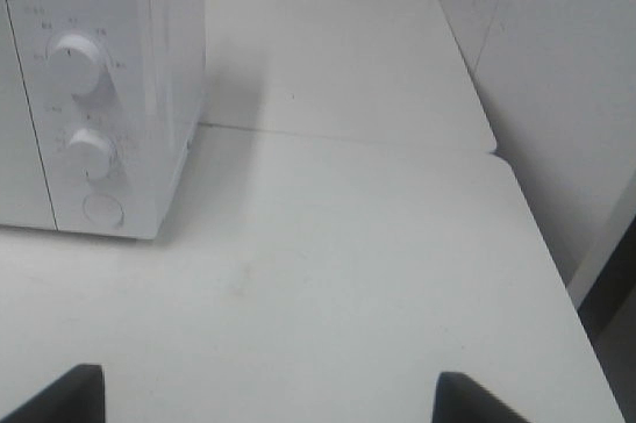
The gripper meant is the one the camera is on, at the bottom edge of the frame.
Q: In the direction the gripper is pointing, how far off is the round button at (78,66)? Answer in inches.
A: I'd say 13.3 inches.
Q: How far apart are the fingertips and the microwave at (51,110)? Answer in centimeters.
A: It measures 40.7 centimeters.
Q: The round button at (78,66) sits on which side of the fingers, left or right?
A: Left, I think.
